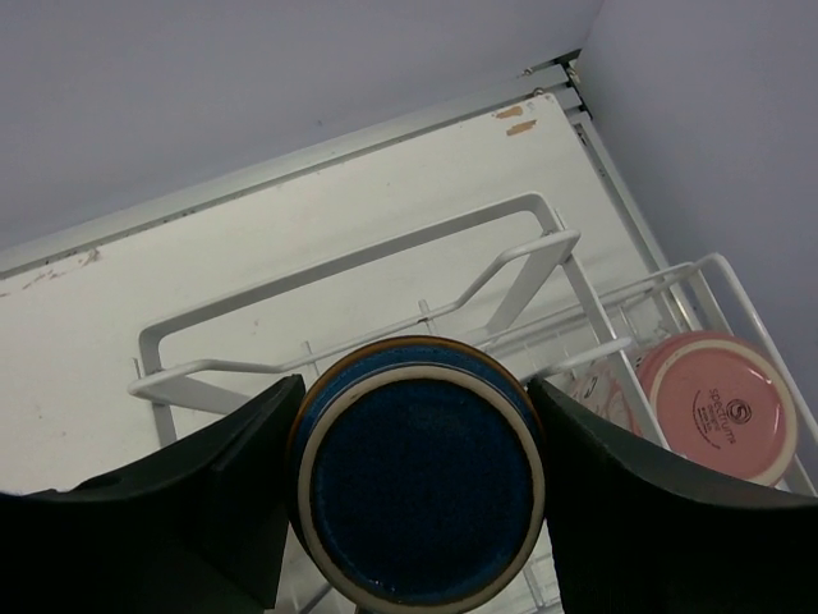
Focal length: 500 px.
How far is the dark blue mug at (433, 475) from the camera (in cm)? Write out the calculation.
True size ~ 5.2 cm
Opposite edges: (289, 475), (543, 475)
Size in the image = 543 - 289 = 254 px
Depth = focal length * true size / size in the image = 500 * 5.2 / 254 = 10.2 cm
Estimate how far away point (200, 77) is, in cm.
35.9
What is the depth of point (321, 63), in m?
0.39
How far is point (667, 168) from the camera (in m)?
0.44
